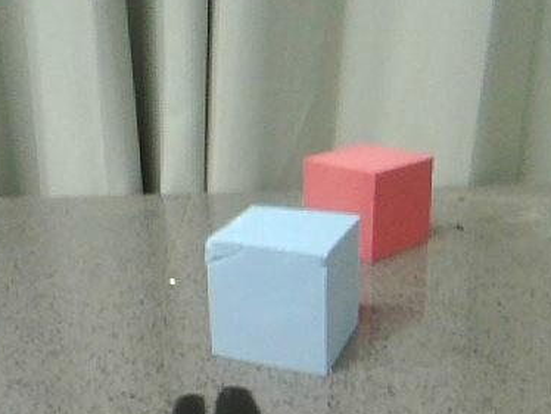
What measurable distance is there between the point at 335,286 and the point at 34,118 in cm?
40.6

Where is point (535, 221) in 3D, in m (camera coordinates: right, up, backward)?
(0.188, -0.011, -0.549)

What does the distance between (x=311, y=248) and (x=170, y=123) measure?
1.077 ft

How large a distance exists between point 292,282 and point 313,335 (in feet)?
0.09

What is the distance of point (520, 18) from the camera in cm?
62.5

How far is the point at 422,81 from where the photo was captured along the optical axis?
0.63m

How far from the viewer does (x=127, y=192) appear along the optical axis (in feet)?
2.12

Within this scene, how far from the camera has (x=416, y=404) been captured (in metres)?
0.32

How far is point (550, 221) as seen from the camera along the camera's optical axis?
1.798ft

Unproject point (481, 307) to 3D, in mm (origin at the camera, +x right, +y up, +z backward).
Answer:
(112, -56, -410)

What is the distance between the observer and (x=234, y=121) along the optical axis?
0.63 meters

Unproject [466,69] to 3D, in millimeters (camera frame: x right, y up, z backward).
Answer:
(155, 111, -620)

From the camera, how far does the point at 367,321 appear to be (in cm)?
39.5

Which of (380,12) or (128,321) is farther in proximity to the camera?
(380,12)

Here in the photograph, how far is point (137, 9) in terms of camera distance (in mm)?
620

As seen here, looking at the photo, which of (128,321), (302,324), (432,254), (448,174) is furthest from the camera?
(448,174)

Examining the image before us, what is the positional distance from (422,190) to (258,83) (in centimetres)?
19.3

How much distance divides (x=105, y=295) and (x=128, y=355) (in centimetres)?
7.8

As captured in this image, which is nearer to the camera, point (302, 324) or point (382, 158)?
point (302, 324)

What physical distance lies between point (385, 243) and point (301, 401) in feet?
0.60

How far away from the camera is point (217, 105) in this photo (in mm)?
627

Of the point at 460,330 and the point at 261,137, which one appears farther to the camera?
the point at 261,137

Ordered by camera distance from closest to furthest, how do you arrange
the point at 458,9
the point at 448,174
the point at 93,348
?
the point at 93,348
the point at 458,9
the point at 448,174
